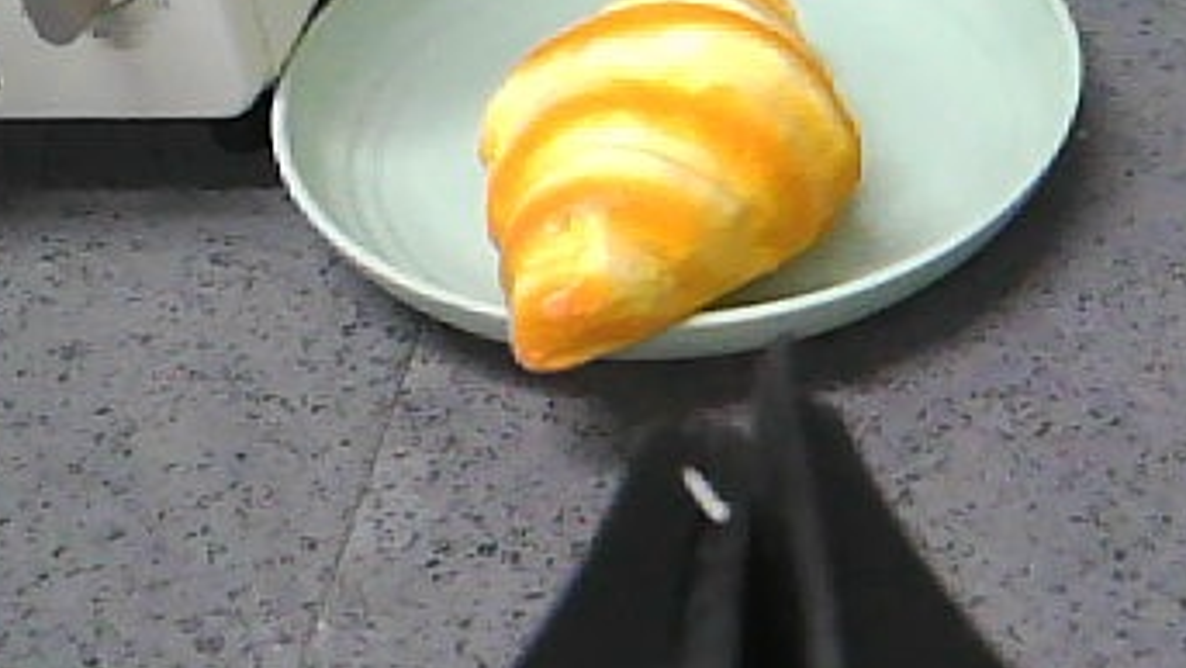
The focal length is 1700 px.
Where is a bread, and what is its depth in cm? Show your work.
Pixel: (672, 147)
Opposite edges: (492, 239), (829, 70)
Size in the image = sqrt((829 - 492)^2 + (239 - 70)^2) = 377 px
Real size: about 7.9 cm
Distance from the camera = focal length * real size / size in the image = 1700 * 7.9 / 377 = 35.6 cm
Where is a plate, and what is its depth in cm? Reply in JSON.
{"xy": [942, 32], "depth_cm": 44.9}
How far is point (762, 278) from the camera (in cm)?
37.6
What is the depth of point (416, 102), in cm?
44.5
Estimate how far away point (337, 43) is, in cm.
43.9
